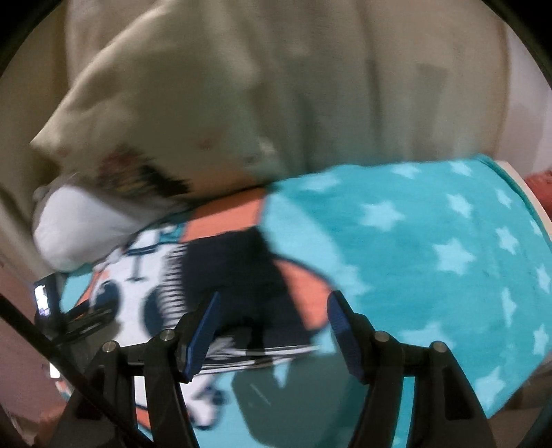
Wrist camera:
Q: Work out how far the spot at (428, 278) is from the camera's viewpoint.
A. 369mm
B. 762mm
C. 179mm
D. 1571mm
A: C
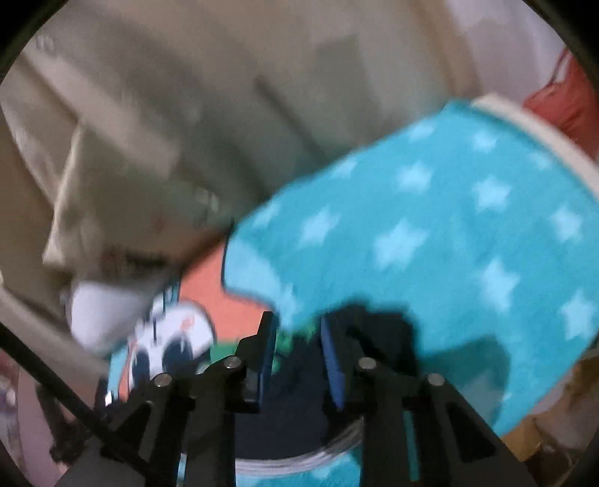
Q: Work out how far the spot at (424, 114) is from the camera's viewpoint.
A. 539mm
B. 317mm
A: B
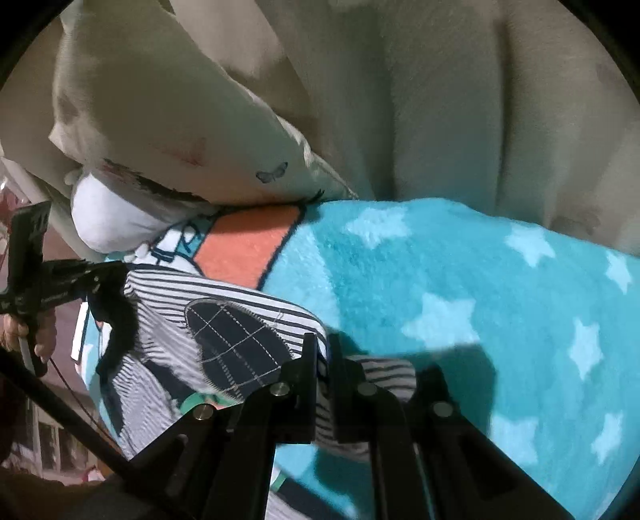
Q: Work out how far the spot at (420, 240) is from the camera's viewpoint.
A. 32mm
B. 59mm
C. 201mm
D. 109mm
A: C
